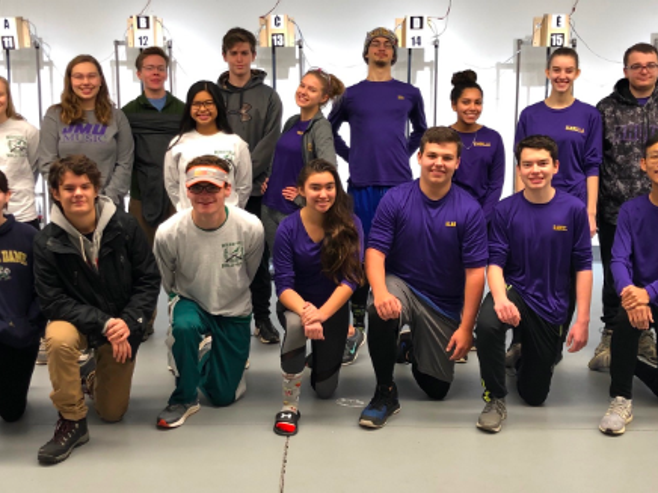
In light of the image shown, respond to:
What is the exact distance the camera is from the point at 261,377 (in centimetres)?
321

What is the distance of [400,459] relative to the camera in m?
2.39

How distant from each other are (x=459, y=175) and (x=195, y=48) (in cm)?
303

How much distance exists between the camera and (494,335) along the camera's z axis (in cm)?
266

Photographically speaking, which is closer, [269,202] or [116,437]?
[116,437]

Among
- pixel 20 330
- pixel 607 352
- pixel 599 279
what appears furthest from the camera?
pixel 599 279

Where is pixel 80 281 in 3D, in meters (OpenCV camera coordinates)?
(-0.88, 0.12, 2.54)

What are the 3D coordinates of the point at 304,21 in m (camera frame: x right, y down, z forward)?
(-0.19, -1.76, 5.57)

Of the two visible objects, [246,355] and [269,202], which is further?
[269,202]

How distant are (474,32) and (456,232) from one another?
3.30 m

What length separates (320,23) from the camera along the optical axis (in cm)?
557

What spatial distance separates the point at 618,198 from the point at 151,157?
7.58 feet

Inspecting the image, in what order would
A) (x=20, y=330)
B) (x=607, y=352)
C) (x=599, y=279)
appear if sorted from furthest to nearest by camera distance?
(x=599, y=279)
(x=607, y=352)
(x=20, y=330)

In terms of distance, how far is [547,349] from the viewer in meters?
2.77

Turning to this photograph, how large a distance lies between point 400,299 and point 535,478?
0.85 metres

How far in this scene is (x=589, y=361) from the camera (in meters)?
3.39

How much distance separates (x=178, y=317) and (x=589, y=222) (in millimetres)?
1694

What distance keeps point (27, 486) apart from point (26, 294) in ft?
2.27

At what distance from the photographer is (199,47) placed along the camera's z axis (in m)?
5.57

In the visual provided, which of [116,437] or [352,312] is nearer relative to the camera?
[116,437]

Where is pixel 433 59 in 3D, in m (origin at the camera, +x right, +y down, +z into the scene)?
(0.83, -1.48, 5.57)

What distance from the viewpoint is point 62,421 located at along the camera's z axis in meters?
2.49

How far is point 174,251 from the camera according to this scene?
2.76 meters
